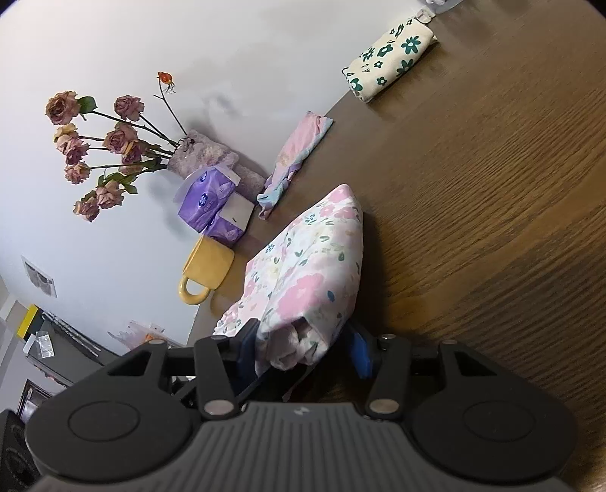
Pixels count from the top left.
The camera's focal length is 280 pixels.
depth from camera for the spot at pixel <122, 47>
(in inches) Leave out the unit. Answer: 19.1
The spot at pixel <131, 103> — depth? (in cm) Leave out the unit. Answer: 46.6
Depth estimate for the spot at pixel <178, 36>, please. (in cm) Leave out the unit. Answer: 48.2
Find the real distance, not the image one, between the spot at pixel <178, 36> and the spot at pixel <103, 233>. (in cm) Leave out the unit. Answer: 89.8
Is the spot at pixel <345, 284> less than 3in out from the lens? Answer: No
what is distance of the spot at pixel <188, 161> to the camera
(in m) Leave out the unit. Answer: 0.615
